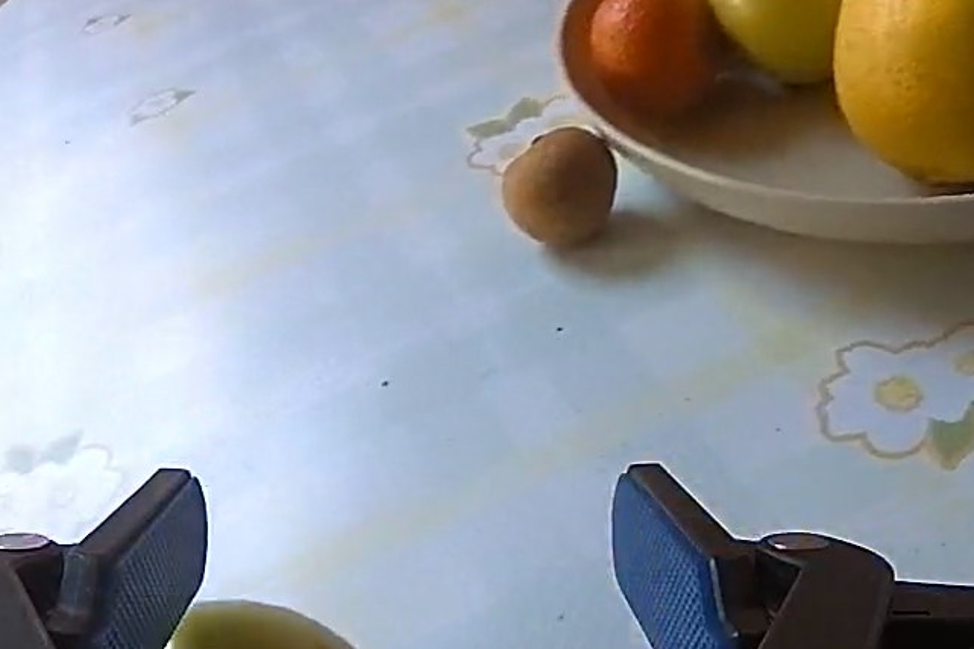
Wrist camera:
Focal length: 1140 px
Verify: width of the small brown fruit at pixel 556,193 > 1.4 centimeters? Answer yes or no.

Yes.

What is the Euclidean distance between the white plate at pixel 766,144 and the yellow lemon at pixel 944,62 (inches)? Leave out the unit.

2.6

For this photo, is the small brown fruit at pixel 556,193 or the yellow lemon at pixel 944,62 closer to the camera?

yellow lemon

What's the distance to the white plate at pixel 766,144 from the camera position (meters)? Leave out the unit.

0.277

